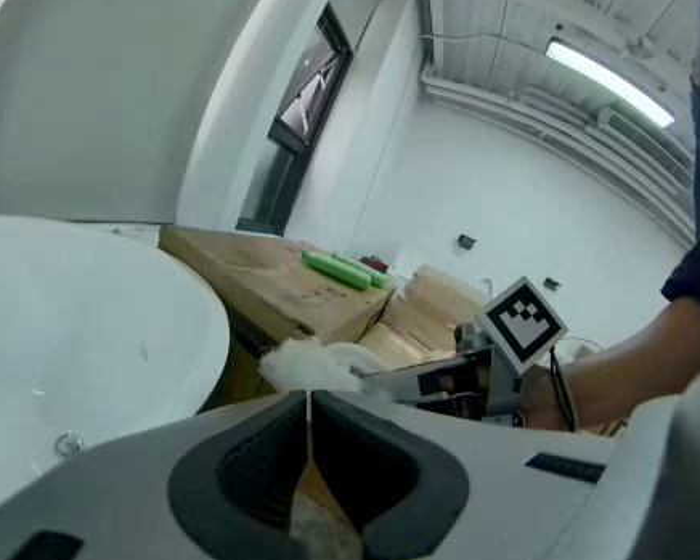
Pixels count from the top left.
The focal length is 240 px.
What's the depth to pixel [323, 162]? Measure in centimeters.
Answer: About 145.3cm.
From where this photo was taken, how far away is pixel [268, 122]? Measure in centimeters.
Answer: About 74.4cm.
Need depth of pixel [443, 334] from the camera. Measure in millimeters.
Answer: About 755mm.
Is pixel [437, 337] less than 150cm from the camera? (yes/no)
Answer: Yes.
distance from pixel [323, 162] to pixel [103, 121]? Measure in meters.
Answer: About 1.232m.
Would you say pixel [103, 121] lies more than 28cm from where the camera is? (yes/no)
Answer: Yes.
